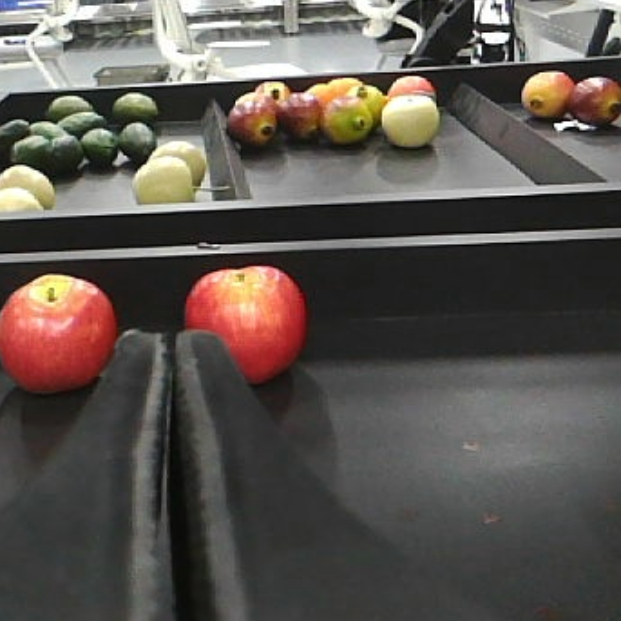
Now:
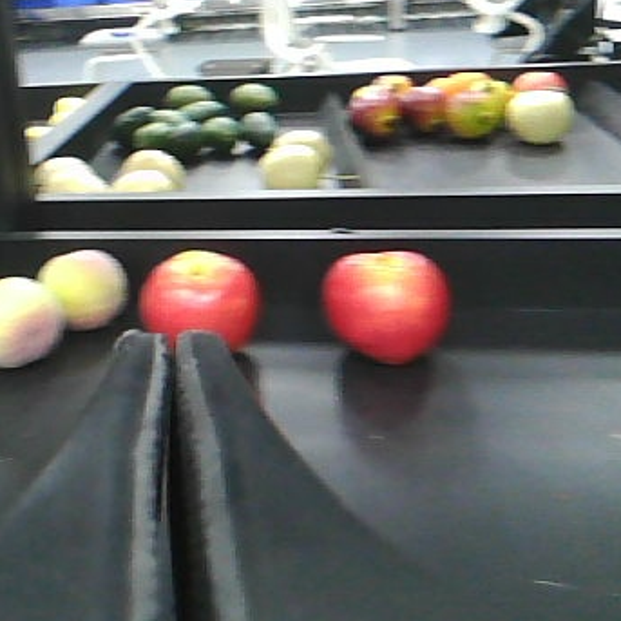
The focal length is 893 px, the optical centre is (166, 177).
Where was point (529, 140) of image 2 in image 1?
[401, 144]
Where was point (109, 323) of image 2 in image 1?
out of view
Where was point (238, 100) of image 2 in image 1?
[119, 110]
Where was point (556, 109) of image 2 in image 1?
[425, 113]
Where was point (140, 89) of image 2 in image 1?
[20, 101]
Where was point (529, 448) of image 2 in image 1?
[380, 464]
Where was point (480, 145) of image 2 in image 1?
[355, 150]
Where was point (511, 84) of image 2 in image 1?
[386, 88]
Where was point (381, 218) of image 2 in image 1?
[248, 230]
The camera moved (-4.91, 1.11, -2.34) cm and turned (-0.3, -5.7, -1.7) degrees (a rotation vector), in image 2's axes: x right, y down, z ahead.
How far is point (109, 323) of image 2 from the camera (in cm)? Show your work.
Match in image 1: out of view, so can't triangulate
Depth ~ 85.1 cm
